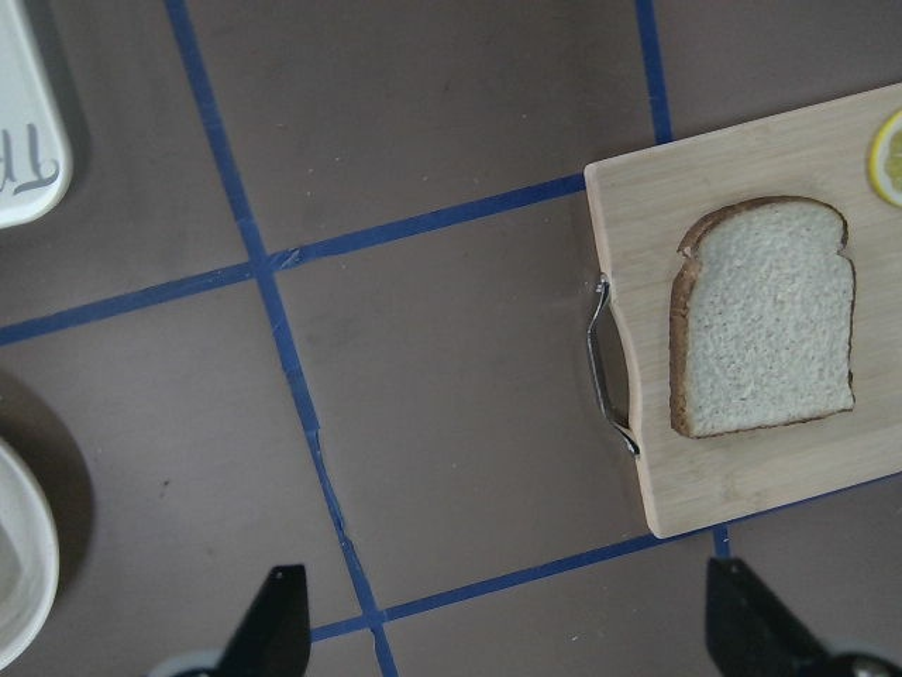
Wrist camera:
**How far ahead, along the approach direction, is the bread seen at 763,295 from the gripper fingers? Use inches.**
~8.9 in

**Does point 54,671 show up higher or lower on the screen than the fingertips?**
lower

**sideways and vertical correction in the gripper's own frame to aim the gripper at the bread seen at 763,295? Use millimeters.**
165 mm right, 58 mm up

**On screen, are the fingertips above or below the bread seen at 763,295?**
below

